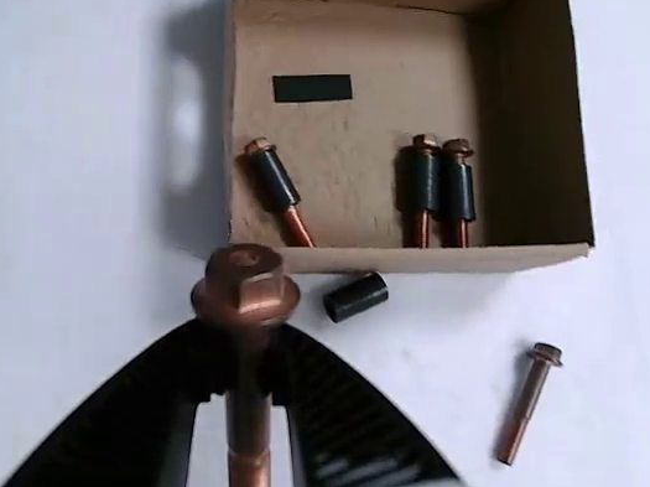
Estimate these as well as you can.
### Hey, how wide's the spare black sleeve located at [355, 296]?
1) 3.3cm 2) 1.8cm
2

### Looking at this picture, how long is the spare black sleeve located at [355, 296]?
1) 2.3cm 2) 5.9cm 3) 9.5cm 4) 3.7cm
4

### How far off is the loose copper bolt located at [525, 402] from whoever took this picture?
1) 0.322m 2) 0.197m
1

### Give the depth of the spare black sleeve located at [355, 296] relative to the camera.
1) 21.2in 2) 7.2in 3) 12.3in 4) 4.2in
3

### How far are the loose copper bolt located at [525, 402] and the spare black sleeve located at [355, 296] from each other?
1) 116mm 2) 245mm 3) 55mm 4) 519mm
1

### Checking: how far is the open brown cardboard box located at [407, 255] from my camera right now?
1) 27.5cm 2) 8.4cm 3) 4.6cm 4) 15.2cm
1

